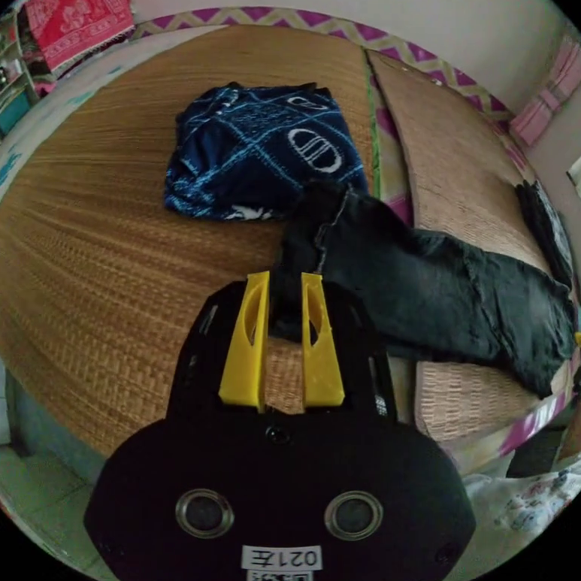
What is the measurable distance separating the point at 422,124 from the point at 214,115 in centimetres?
67.6

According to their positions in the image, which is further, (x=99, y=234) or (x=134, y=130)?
(x=134, y=130)

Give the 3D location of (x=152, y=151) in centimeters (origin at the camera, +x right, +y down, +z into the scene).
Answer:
(-26.4, -26.0, 29.8)

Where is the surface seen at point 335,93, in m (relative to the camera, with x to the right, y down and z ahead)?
(0.132, -0.551, 0.430)

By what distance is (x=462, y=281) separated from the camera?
32.0cm

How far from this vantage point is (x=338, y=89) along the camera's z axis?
44.5 cm

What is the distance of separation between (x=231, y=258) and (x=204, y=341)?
198 millimetres

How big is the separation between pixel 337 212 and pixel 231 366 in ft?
0.822

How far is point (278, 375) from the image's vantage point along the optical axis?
0.766 ft

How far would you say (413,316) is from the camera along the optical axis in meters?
0.280

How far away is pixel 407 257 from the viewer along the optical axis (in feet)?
0.987

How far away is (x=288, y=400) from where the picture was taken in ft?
0.745

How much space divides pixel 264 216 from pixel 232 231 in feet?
0.160

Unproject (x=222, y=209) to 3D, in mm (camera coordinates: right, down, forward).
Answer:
(-91, -106, 259)

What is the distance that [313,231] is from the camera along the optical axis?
0.874 feet

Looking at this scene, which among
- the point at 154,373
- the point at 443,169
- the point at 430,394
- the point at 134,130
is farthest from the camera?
the point at 443,169

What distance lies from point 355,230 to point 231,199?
176mm

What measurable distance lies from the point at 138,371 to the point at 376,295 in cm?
31.8

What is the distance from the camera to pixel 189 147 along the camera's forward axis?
24.0 cm

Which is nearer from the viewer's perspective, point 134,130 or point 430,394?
point 430,394

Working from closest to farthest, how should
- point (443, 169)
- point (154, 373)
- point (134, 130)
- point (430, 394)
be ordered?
1. point (154, 373)
2. point (430, 394)
3. point (134, 130)
4. point (443, 169)

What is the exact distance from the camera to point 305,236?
266 millimetres

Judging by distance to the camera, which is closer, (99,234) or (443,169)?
(99,234)
